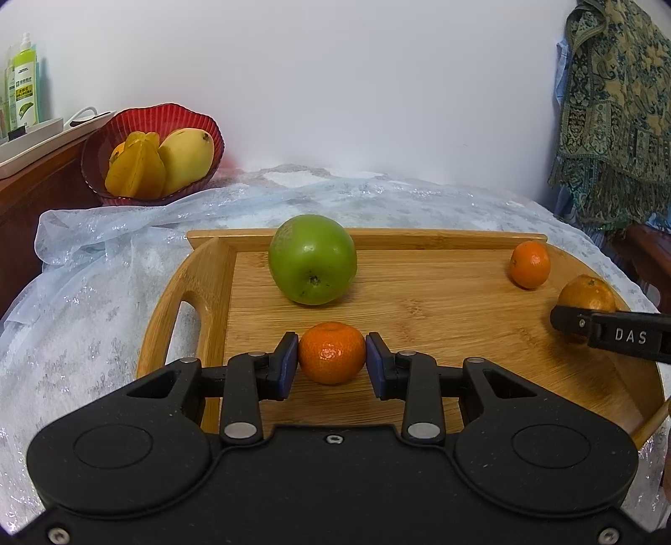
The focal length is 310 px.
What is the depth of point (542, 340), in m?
0.199
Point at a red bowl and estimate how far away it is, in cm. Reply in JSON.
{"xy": [166, 118], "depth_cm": 41.5}
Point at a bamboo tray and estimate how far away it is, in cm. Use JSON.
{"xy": [439, 294], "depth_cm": 23.6}
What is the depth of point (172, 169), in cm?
33.7
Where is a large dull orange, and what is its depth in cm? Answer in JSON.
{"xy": [331, 349], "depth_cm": 14.0}
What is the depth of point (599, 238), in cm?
53.1
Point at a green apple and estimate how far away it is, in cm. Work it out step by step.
Position in the image: (310, 254)
Opposite edges: (301, 215), (323, 303)
Size in pixels = √((323 - 301)² + (303 - 215)²) = 91 px
True size ≈ 5.8 cm
Distance = focal length × true size / size in pixels = 310 × 5.8 / 91 = 19.8 cm
